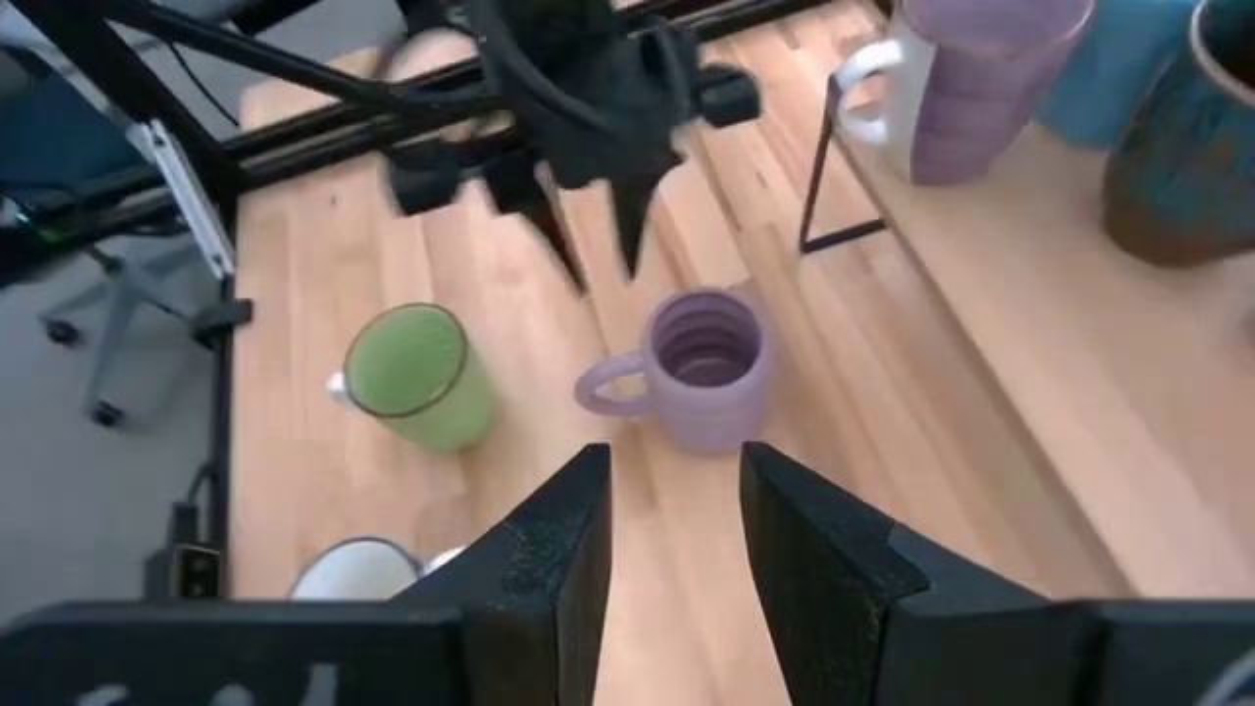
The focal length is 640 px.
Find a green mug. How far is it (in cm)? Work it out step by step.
Pixel: (412, 379)
Edge pixels: (394, 429), (456, 320)
Size in the image = √((456 − 394)² + (429 − 320)²) = 125 px
Actual size ≈ 8.4 cm
Depth = focal length × actual size ÷ size in the image = 640 × 8.4 ÷ 125 = 43.0 cm
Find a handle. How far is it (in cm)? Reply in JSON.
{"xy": [624, 365], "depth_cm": 42.4}
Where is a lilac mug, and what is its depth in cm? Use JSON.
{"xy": [702, 355], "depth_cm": 46.2}
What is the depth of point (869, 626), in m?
0.062
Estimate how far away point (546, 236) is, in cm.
33.8
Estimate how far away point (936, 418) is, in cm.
46.3
